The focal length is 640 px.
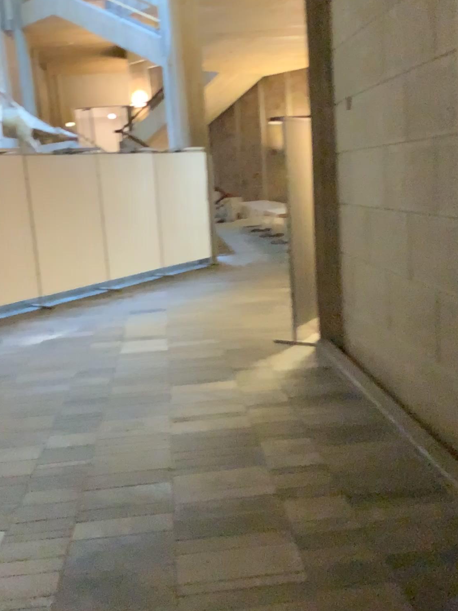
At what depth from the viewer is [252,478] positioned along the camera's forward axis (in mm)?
3270

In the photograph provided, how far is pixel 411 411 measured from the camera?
3914 mm

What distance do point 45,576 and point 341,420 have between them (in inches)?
78.6

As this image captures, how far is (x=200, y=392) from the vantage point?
4.54 m

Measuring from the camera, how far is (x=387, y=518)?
9.28ft

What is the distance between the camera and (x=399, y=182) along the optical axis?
12.5 feet

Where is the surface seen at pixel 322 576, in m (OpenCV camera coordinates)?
(0.35, 1.01, 2.47)

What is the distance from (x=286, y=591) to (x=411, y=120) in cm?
247

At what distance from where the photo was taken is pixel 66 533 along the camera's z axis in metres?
2.87

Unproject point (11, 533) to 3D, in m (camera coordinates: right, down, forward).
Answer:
(-0.97, 1.02, 2.89)

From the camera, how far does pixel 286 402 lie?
169 inches

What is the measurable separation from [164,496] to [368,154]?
102 inches

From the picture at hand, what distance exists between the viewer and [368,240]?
451cm

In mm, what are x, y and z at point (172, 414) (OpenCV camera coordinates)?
(-360, 700, 4178)

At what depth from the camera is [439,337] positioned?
3.44 metres

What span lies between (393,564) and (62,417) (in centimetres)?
244

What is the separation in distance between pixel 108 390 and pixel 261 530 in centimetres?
220
